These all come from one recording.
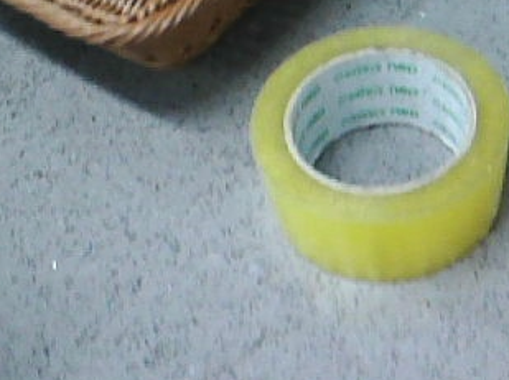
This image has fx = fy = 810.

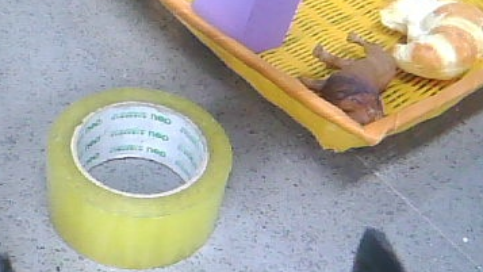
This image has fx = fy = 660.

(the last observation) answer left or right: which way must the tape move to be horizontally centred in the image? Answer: right
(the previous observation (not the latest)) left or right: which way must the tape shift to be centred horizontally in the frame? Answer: left
